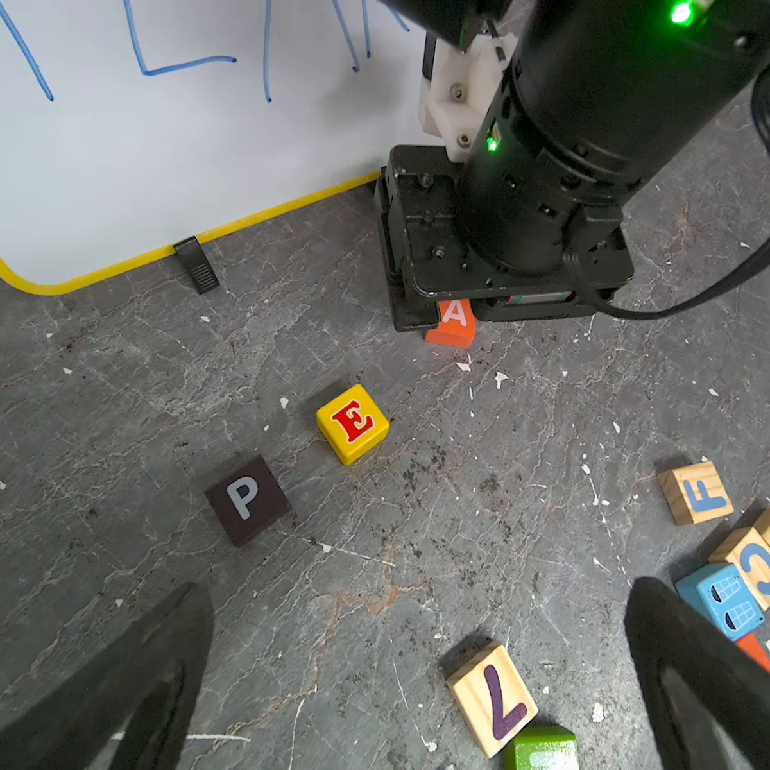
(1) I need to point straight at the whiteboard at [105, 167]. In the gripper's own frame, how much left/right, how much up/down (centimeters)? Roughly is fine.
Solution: Move the gripper 16 cm left and 7 cm up.
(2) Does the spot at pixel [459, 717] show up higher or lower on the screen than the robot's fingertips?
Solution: In the image, the spot at pixel [459, 717] appears lower than the robot's fingertips.
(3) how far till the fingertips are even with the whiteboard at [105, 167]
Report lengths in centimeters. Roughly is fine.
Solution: Still 17 cm.
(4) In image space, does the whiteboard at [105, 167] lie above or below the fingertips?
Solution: In the photo, the whiteboard at [105, 167] is above the fingertips.
